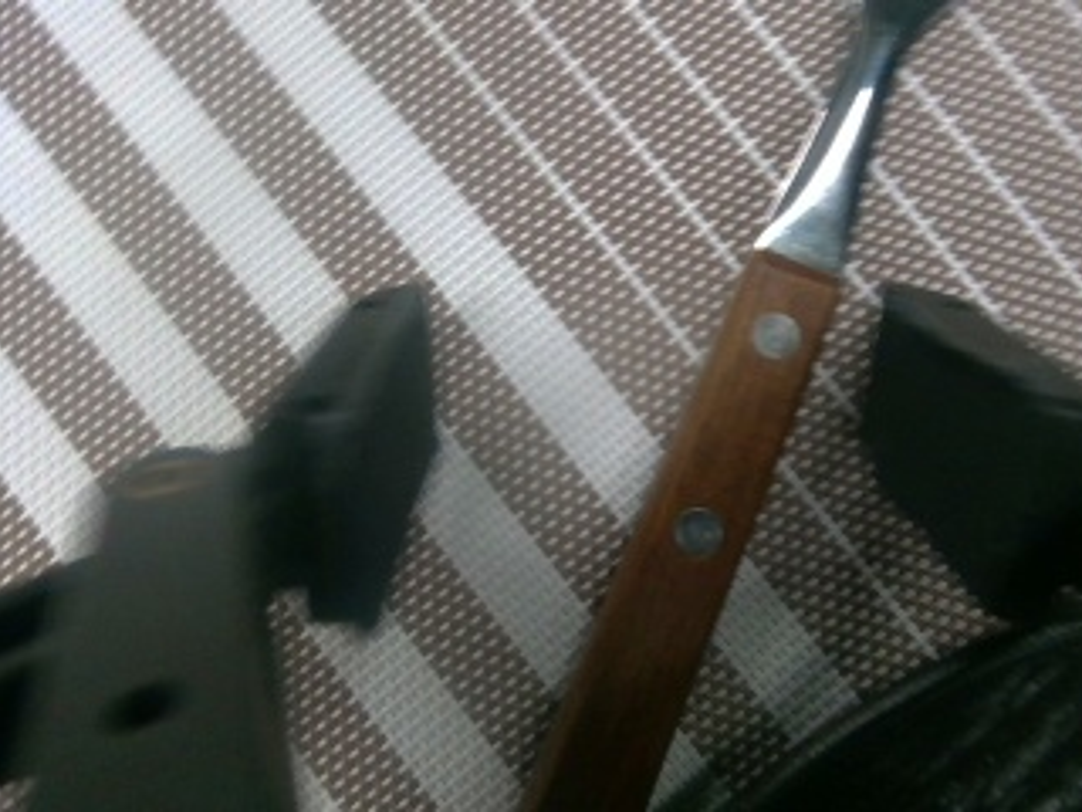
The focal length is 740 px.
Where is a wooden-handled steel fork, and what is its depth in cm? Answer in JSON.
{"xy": [623, 705], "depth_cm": 8.8}
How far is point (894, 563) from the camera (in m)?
0.104
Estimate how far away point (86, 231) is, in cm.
10.8
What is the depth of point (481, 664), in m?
0.104
